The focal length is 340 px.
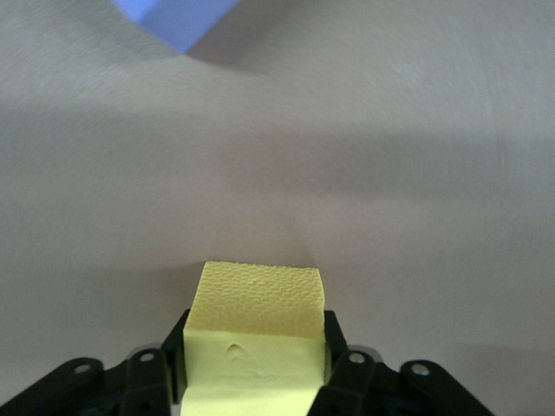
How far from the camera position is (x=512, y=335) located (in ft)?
0.665

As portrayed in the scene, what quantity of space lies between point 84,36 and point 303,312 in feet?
0.507

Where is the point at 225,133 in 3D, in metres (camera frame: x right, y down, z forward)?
(-0.026, -0.038, 0.161)

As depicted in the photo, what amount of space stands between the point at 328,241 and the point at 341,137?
55 millimetres

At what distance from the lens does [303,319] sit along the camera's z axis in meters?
0.142

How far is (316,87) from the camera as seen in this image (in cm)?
15.6

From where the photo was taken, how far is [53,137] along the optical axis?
0.159 metres

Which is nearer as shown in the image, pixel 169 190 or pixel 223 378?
pixel 223 378

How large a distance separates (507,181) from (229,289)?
152 mm

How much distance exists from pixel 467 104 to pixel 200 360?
0.168 m

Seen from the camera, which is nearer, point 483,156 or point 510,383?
point 483,156

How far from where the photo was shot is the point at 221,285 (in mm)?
160

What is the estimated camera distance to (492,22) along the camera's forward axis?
0.494ft

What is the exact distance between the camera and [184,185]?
0.168 metres

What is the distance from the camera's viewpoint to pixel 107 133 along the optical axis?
15.9 centimetres

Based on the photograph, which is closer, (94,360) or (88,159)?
(94,360)

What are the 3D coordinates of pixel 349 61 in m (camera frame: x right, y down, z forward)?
(0.031, -0.069, 0.153)

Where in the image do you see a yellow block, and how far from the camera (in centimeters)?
[256,334], 13.2 centimeters
